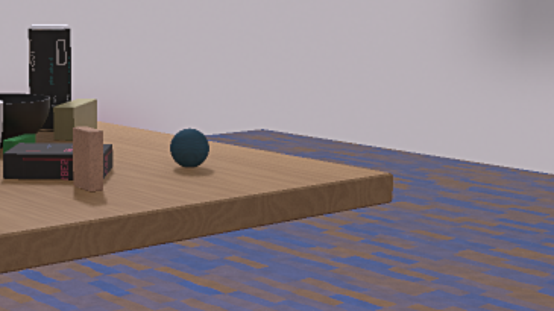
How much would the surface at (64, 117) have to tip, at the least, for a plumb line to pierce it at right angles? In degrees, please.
90
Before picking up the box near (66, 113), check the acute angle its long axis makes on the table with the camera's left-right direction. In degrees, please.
84
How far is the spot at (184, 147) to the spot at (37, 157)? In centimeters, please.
14.8
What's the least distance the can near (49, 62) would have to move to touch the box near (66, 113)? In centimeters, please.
0.6
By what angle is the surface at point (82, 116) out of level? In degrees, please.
90
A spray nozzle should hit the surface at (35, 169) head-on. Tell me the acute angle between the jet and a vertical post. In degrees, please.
90
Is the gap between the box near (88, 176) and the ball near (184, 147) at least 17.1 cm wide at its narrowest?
No.
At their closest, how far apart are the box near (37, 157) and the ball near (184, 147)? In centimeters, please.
5.8
